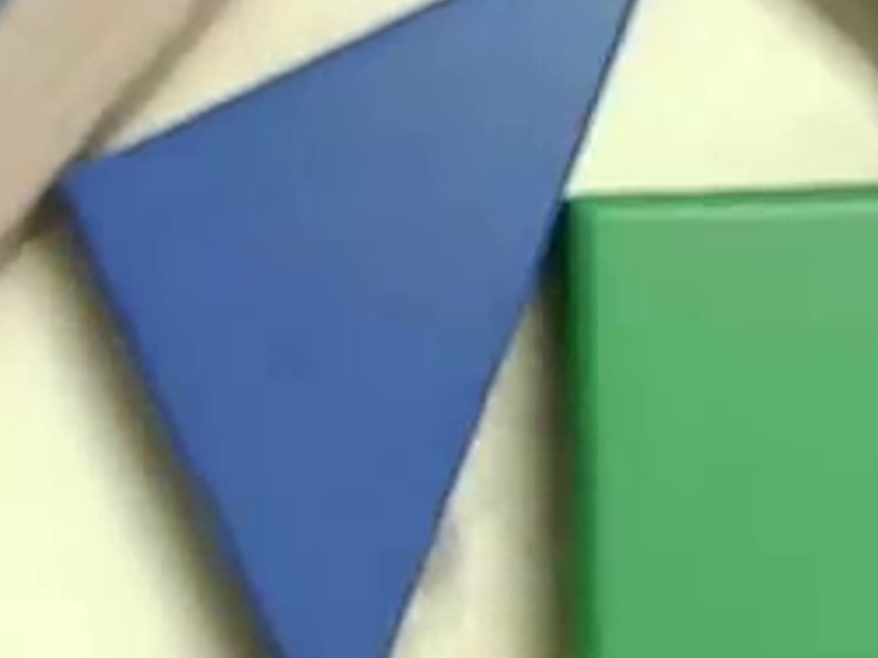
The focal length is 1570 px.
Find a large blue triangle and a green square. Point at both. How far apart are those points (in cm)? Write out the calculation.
Large blue triangle: pixel (320, 250), depth ≈ 11.4 cm
Green square: pixel (823, 379), depth ≈ 11.1 cm
Gap in the image plane ≈ 3.6 cm
Depth gap = 11.4 - 11.1 = 0.3 cm
Total distance = √(gap in the image plane² + depth gap²) = √(3.6² + 0.3²) = 3.6 cm
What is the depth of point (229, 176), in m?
0.113
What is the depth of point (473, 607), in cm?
12.0
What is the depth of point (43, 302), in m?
0.121
